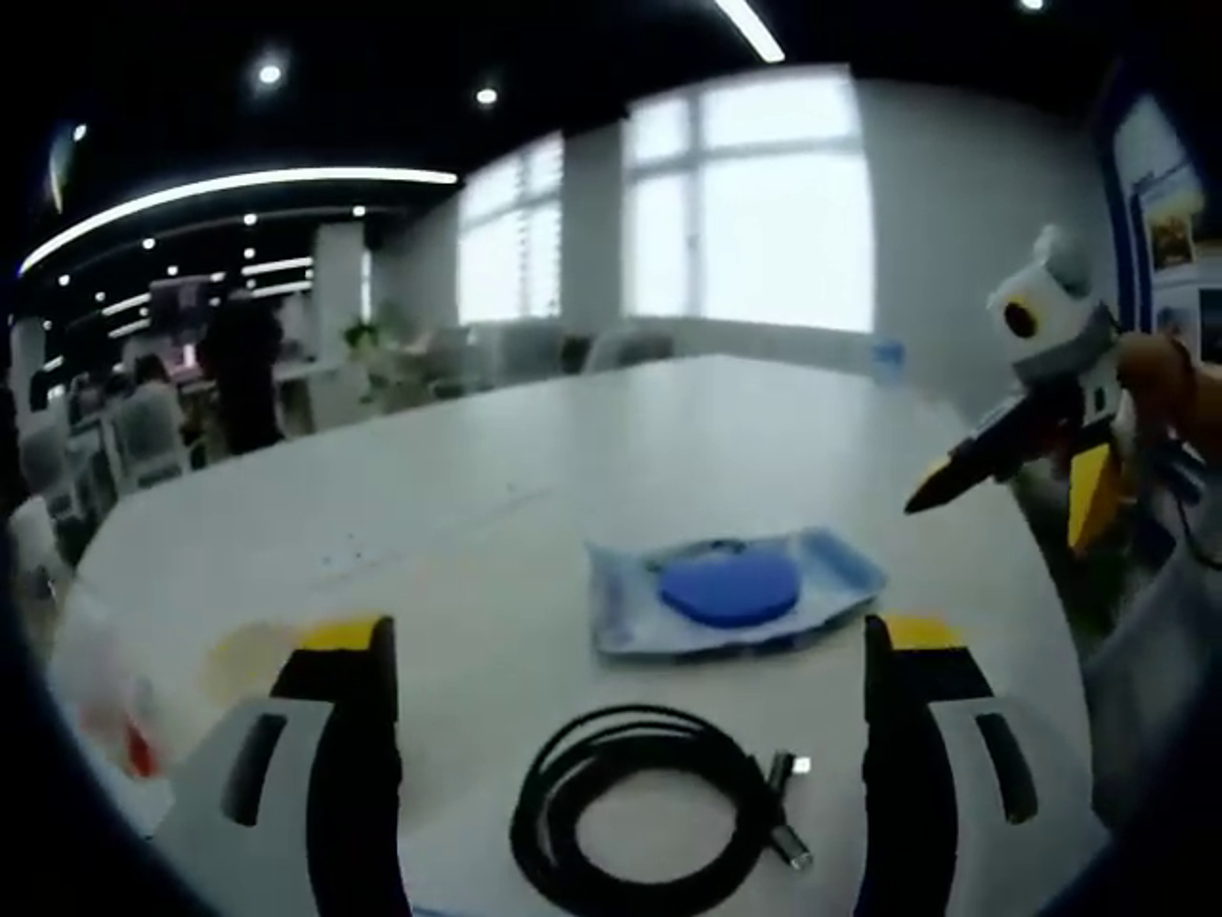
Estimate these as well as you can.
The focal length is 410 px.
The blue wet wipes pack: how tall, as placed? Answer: The blue wet wipes pack rises 0.019 m from the tabletop.
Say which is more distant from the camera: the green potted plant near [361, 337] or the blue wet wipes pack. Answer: Of the green potted plant near [361, 337] and the blue wet wipes pack, the one farther from the camera is the green potted plant.
